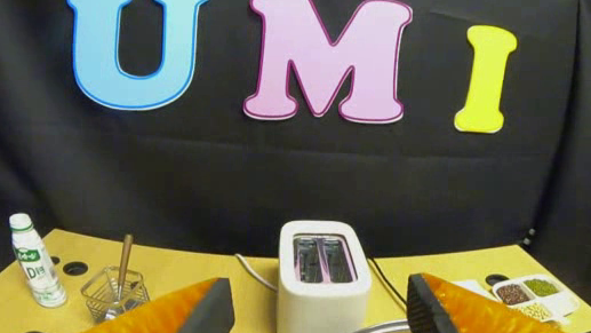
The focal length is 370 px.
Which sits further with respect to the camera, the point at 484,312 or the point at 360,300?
the point at 360,300

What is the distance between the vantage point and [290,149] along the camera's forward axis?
808 mm

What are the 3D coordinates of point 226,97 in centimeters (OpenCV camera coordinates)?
(-14.7, -16.2, 75.2)

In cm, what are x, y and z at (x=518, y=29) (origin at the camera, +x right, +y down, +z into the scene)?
(57.5, -38.2, 75.0)

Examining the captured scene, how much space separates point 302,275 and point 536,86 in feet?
2.677

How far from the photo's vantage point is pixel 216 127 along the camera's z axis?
0.774m

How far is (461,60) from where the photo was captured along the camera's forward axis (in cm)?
76.8

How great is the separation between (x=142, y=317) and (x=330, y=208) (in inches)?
30.25

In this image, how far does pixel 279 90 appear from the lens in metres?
0.760

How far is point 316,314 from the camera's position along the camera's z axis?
453mm

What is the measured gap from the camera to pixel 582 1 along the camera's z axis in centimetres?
73.8

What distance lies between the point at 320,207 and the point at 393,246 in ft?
0.783

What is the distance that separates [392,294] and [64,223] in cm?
79.5

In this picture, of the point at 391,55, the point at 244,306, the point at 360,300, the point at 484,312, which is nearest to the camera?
the point at 484,312

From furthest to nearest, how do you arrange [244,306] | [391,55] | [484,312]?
[391,55] > [244,306] > [484,312]

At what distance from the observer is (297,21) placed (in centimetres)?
71.2

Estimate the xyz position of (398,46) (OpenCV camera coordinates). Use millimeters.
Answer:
(230, -299, 749)

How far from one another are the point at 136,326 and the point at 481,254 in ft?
2.703

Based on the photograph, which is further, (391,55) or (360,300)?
(391,55)

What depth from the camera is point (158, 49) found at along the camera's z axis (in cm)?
69.6

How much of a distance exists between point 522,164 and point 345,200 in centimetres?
51.2

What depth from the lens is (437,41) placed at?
0.751 m
